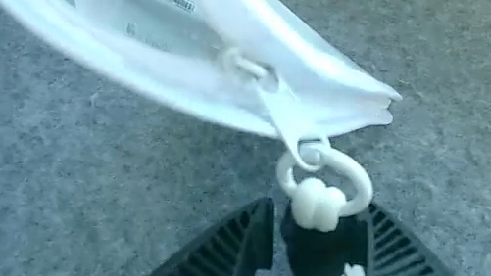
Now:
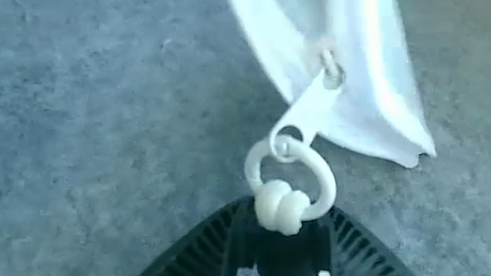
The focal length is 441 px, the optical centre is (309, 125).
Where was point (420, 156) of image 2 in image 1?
[380, 129]
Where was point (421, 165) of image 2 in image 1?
[383, 139]
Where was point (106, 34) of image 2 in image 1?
[31, 110]
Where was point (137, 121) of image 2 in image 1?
[82, 192]
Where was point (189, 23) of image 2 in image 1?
hidden
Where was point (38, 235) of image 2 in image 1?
out of view
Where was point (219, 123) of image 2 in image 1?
[166, 165]
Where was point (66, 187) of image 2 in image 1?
out of view
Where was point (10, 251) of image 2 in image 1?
out of view
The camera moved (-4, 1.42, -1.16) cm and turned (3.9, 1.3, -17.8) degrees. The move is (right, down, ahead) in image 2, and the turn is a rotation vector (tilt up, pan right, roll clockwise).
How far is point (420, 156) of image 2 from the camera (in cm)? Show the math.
Same point in image 1: (380, 129)
Lens distortion: small
With the camera's turn undone = (380, 129) rotated by (-3.9, -1.3, 17.8) degrees = (361, 179)
Disparity in x = 361 - 420 = -59 px
Pixels from centre = 361 - 309 = 52 px
Depth = (focal length * move right - pixels from centre * move ahead) / disparity = (441 * (-4) - 52 * (-1.16)) / (-59) = (-1764 - (-60.32)) / (-59) = -1703.68 / (-59) = 28.9 cm
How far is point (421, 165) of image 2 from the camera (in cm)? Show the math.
Same point in image 1: (383, 139)
Lens distortion: small
With the camera's turn undone = (383, 139) rotated by (-3.9, -1.3, 17.8) degrees = (361, 189)
Disparity in x = 361 - 421 = -60 px
Pixels from centre = 361 - 309 = 52 px
Depth = (focal length * move right - pixels from centre * move ahead) / disparity = (441 * (-4) - 52 * (-1.16)) / (-60) = (-1764 - (-60.32)) / (-60) = -1703.68 / (-60) = 28.4 cm
